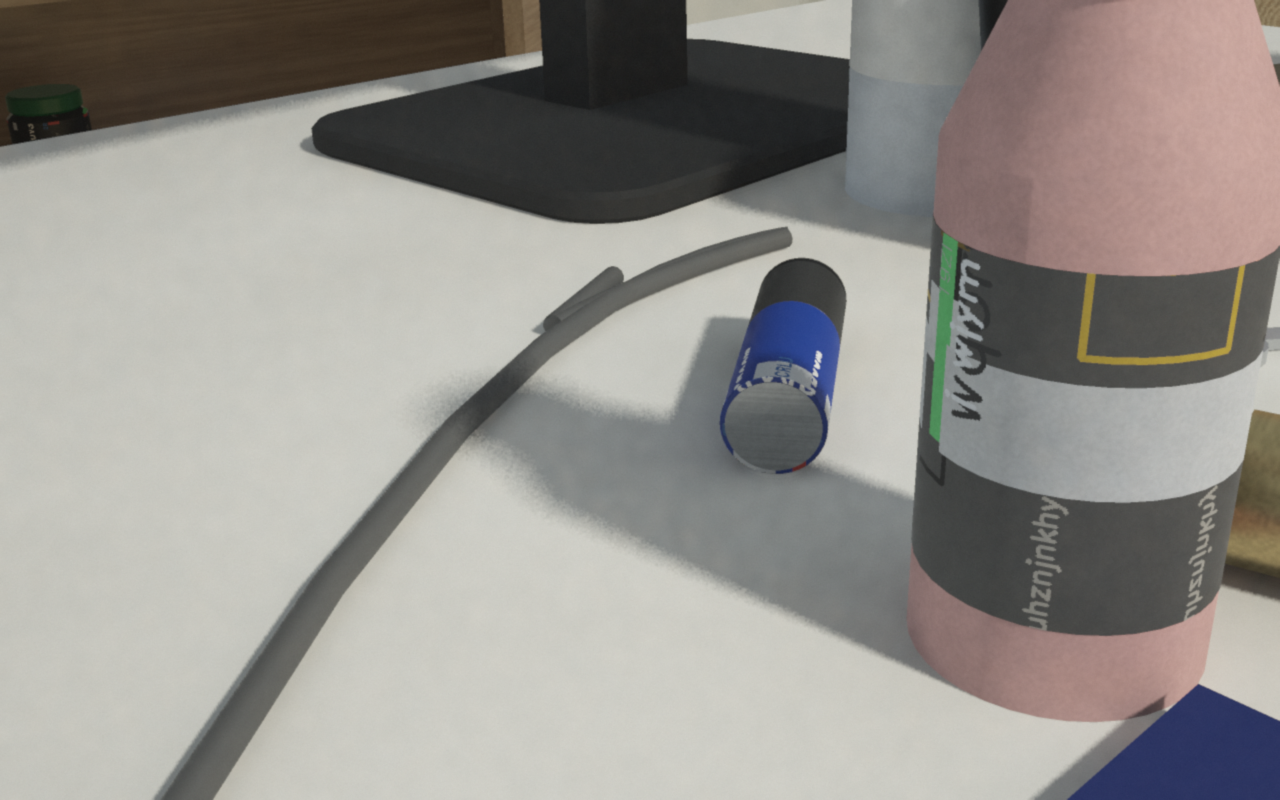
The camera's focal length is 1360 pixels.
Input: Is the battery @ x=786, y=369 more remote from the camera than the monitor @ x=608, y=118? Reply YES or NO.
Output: NO
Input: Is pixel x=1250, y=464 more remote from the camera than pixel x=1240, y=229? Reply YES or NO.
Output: YES
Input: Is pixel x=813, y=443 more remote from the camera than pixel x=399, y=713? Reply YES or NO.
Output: YES
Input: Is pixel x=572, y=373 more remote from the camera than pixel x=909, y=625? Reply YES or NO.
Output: YES
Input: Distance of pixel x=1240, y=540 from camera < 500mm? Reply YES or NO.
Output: YES
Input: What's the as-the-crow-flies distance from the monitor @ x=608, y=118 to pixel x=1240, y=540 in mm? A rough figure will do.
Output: It comes to 324mm.
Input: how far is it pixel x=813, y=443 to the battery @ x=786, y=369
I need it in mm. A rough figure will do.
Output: The distance is about 15mm.
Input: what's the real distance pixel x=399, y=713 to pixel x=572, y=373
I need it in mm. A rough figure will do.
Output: I get 125mm.
